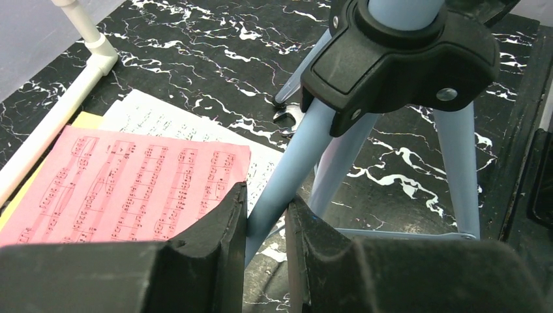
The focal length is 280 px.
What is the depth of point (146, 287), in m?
0.03
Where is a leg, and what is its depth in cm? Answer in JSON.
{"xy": [310, 141], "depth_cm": 11.7}
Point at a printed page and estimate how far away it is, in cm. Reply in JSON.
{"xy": [125, 187], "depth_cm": 37.2}
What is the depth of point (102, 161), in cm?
39.3
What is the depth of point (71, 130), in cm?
42.2
